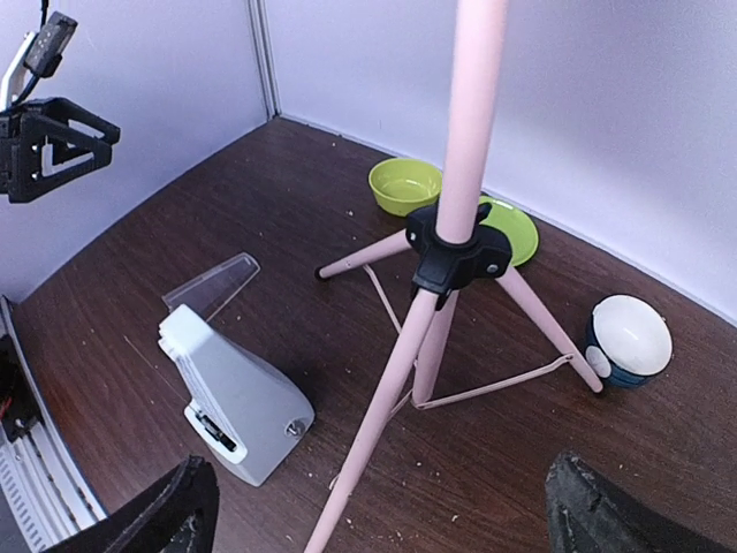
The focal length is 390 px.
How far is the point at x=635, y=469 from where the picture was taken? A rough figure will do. 0.33 metres
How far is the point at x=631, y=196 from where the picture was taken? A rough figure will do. 0.49 metres
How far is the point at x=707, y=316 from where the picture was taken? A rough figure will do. 0.46 metres
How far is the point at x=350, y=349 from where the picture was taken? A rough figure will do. 0.45 metres
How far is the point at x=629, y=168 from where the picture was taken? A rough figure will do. 0.47 metres
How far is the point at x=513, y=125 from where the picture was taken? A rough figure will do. 0.55 metres
